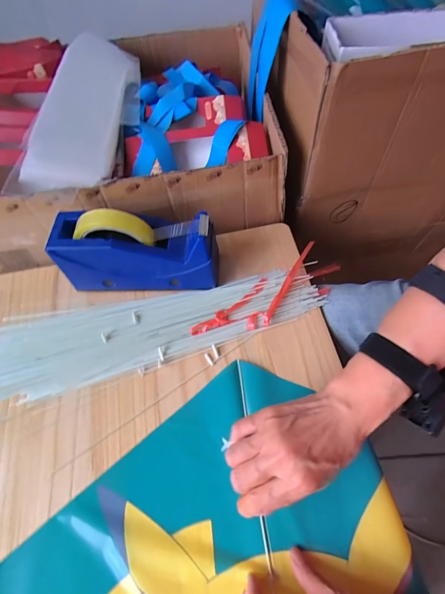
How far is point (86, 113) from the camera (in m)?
0.45
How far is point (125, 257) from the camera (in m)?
0.38
